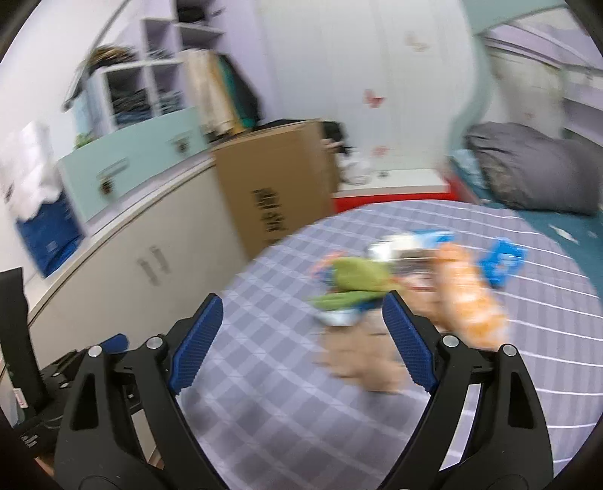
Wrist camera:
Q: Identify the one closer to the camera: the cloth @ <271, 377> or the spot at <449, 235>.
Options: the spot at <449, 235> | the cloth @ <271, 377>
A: the cloth @ <271, 377>
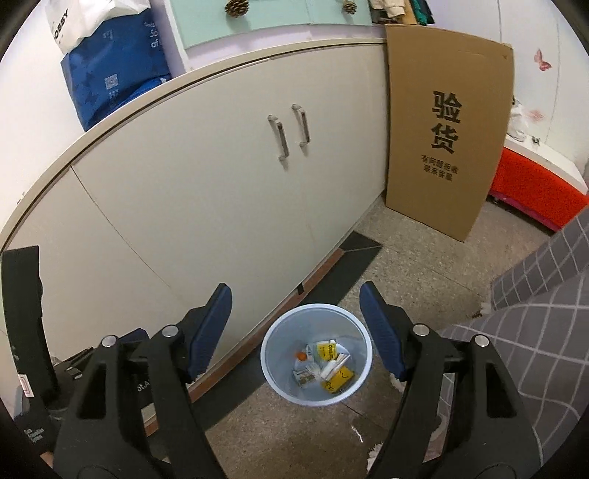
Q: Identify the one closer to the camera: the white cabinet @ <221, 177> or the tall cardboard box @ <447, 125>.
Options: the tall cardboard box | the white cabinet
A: the white cabinet
